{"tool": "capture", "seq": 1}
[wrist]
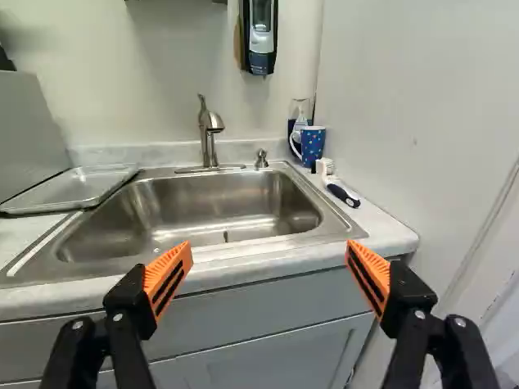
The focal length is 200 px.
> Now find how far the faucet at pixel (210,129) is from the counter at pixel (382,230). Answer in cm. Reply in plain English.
It's about 45.6 centimetres.
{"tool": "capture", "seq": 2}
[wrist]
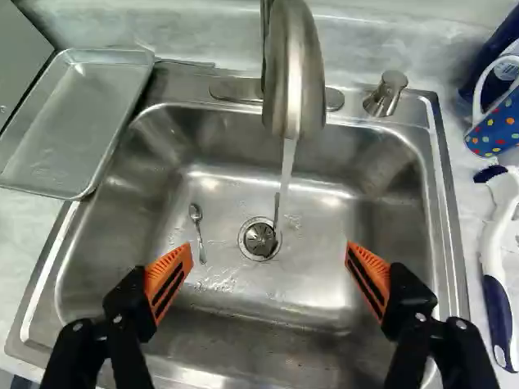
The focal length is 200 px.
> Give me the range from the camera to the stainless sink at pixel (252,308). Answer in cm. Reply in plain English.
Around 44.8 centimetres.
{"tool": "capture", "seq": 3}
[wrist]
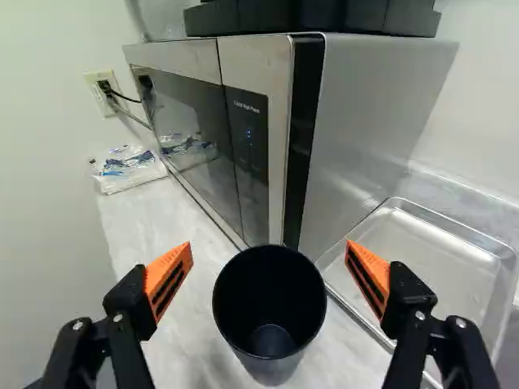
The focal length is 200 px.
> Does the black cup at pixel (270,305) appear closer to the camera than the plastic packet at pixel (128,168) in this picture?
yes
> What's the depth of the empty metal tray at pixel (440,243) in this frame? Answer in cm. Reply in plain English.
Around 36.9 centimetres.
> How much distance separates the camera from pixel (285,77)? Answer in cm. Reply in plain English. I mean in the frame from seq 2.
Its depth is about 14.3 centimetres.
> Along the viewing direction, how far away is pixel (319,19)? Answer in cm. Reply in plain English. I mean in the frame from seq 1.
Somewhere near 69.1 centimetres.
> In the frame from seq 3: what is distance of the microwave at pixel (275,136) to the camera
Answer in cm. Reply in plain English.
I'd estimate 15.3 centimetres.
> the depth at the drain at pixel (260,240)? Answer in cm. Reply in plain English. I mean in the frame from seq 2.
It's roughly 51.0 centimetres from the lens.
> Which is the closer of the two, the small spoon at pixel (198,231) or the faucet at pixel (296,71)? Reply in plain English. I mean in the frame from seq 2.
That would be the faucet.
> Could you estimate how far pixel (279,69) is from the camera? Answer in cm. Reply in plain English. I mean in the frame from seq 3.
Depth: 12.5 centimetres.
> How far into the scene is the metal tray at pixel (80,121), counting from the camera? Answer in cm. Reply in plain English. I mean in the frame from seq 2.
Close to 39.2 centimetres.
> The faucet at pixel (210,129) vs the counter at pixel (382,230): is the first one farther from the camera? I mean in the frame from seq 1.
yes
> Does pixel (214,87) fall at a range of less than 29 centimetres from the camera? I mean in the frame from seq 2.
no
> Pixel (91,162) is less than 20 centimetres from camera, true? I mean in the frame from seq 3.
no
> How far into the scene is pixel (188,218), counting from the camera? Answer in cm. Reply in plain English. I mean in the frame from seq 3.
The camera is 45.8 centimetres from pixel (188,218).
